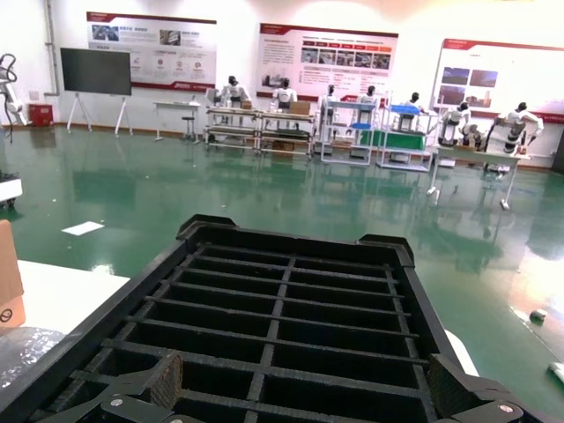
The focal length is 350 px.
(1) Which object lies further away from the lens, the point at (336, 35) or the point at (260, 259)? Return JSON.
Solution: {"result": "point at (336, 35)"}
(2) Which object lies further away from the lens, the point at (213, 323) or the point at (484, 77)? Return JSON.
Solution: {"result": "point at (484, 77)"}
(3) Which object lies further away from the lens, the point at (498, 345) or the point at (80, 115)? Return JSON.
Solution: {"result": "point at (80, 115)"}
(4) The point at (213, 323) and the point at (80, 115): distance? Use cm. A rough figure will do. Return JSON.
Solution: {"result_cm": 762}
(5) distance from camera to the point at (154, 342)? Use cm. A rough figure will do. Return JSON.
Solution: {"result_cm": 35}
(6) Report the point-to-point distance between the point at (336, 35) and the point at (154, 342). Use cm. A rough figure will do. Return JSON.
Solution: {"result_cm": 655}
